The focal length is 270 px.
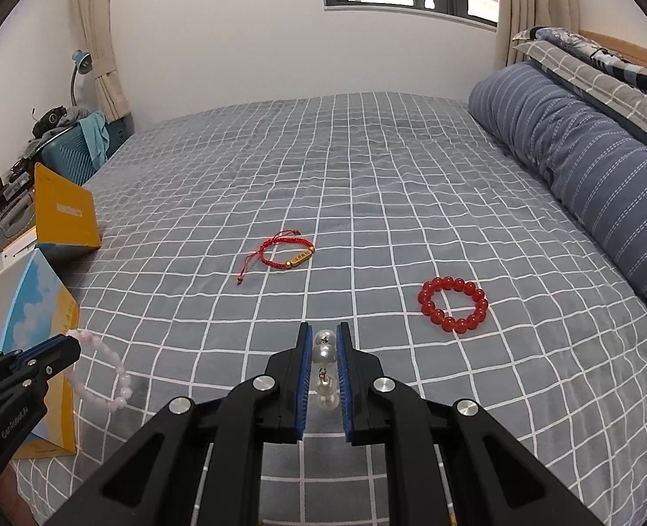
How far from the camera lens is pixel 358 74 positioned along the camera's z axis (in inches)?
33.26

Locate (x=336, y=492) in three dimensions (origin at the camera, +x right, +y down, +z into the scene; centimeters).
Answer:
(0.9, 16.2, 14.0)

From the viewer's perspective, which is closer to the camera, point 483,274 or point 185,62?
point 483,274

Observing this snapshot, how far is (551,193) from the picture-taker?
0.442 metres

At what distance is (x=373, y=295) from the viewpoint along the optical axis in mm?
274

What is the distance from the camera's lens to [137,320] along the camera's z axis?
261 millimetres

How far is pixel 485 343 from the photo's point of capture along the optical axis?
0.218m

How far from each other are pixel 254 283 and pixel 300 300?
0.203 feet

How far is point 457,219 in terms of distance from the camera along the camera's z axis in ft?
1.239

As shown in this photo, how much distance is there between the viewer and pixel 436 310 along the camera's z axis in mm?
247

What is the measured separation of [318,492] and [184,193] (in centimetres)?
57.3

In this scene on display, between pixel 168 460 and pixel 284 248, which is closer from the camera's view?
pixel 168 460

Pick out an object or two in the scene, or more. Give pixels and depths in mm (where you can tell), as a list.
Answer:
- red bead bracelet (454,304)
- rolled blue striped quilt (583,164)
- gold tube (287,254): 336 mm

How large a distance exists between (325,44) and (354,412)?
111.2 centimetres

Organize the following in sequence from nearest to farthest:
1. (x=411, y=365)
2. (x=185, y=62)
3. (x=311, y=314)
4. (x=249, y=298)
(x=411, y=365)
(x=311, y=314)
(x=249, y=298)
(x=185, y=62)

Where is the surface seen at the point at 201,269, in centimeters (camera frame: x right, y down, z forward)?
(-15.8, 0.9, 32.5)

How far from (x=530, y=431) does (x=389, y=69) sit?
1.112 m

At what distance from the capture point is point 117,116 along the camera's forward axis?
2.674ft
